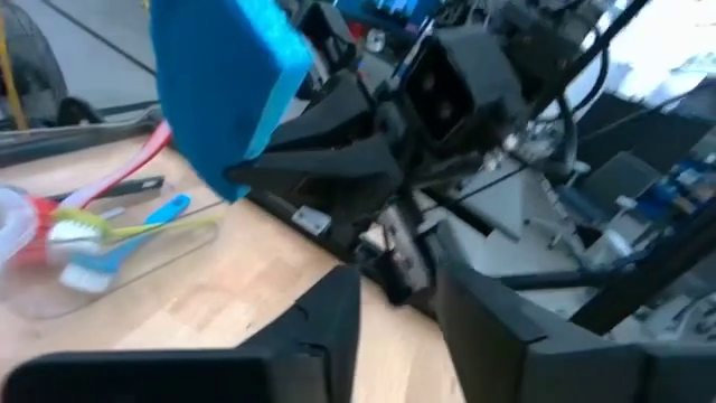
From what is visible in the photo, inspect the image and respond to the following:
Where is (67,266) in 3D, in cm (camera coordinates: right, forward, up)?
(-27.6, 33.7, -5.8)

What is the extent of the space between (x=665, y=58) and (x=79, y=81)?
4890 millimetres

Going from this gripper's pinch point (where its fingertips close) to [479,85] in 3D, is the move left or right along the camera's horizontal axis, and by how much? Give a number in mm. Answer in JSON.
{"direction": "right", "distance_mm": 47}

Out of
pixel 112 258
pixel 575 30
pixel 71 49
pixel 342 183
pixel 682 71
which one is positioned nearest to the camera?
pixel 342 183

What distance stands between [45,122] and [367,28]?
46.16 inches

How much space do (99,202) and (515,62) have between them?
47.8 cm

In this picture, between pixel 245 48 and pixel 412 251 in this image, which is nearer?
pixel 245 48

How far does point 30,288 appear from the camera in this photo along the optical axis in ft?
1.08

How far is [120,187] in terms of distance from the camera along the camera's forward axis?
0.45 metres

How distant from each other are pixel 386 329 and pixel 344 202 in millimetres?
356

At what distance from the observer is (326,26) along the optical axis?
0.715ft

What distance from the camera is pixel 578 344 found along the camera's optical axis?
5.6cm

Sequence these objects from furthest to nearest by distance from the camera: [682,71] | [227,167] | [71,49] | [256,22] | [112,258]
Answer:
1. [682,71]
2. [71,49]
3. [112,258]
4. [227,167]
5. [256,22]

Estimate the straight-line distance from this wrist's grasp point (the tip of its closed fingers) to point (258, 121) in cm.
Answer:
6.5

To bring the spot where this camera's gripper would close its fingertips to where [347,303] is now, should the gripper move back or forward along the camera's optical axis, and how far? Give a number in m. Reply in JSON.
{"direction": "back", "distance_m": 0.033}

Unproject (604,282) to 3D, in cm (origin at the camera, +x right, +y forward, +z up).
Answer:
(31.9, 46.9, -10.1)

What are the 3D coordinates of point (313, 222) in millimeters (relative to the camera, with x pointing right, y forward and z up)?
(-76, 584, -27)

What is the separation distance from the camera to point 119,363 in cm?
3.5

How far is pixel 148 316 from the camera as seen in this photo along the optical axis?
35.9cm

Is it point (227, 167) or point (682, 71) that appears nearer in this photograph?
point (227, 167)

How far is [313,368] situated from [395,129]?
0.16 metres

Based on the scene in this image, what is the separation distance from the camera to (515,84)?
0.18 metres

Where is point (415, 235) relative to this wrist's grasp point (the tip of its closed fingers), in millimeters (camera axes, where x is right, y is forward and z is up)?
(20, 89, 2)

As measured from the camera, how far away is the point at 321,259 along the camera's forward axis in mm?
555

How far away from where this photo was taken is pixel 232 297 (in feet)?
1.39

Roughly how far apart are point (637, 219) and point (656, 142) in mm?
854

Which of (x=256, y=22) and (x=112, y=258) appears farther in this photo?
(x=112, y=258)
